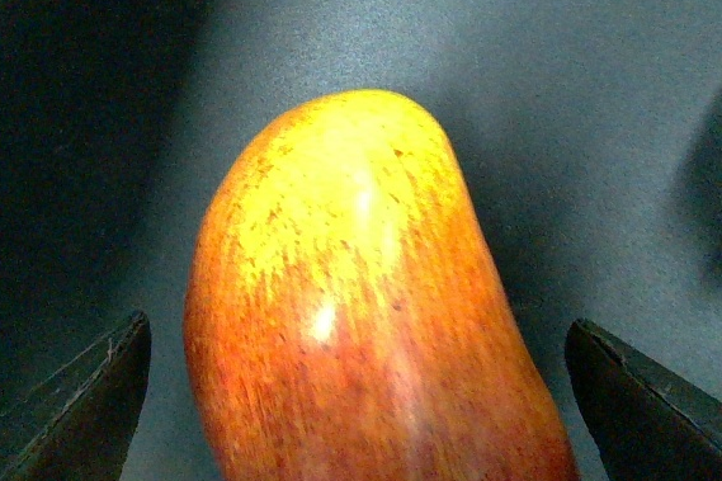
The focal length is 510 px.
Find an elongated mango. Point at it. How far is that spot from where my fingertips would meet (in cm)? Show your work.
Where the fingertips would meet: at (356, 334), depth: about 10.0 cm
Elongated mango: at (355, 289), depth: about 7.1 cm
Forward = object depth - fingertip depth = 7.1 - 10.0 = -2.9 cm
Right of the fingertips: about -0.2 cm
Down from the fingertips: about -1.3 cm
Straight-line distance = sqrt(forward^2 + right^2 + down^2) = sqrt((-2.9)^2 + (-0.2)^2 + (-1.3)^2) = 3.2 cm
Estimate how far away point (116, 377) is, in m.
0.08
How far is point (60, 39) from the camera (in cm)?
13.3
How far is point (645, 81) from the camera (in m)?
0.11
